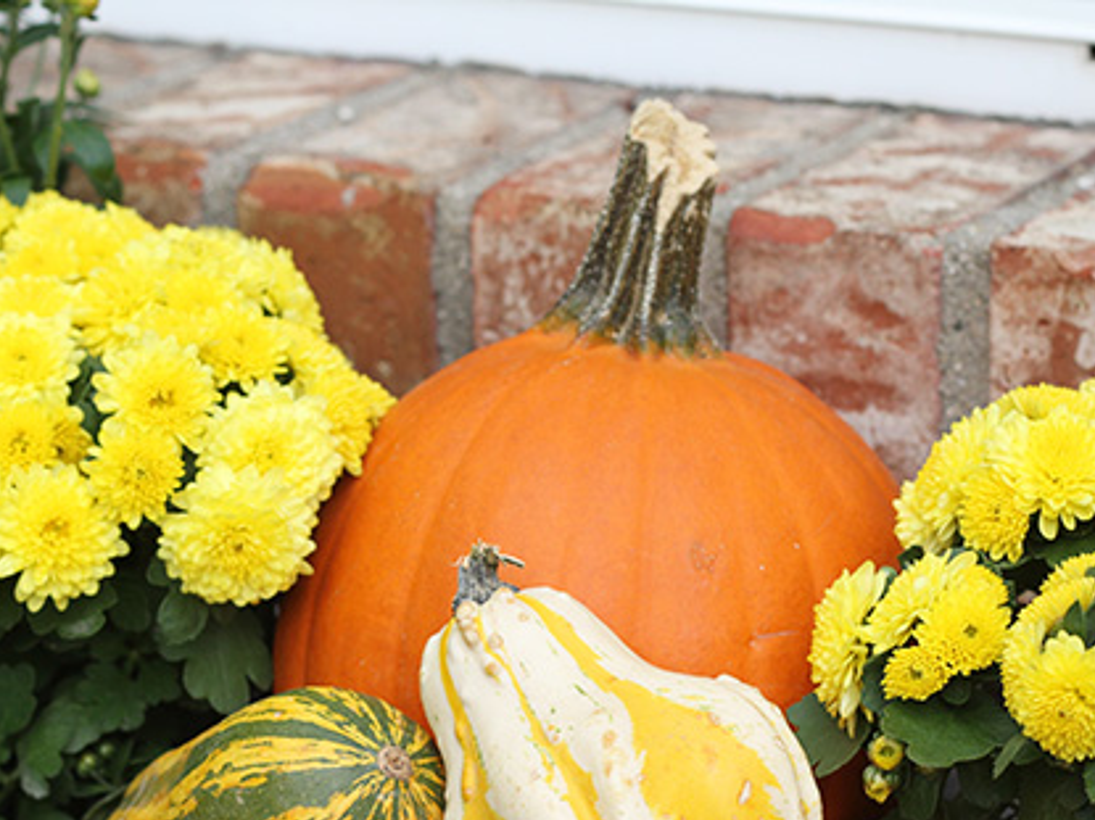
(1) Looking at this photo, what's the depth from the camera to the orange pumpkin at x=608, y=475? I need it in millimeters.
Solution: ~959 millimeters
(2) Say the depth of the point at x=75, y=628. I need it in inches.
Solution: ~38.7 inches
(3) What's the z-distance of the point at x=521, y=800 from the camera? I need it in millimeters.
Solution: ~866 millimeters
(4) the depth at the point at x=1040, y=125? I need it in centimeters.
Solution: ~119.4 centimeters
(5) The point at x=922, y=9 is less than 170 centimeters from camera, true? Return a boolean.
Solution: true
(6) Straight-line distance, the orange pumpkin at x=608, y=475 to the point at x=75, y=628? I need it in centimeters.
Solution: ~19.3 centimeters
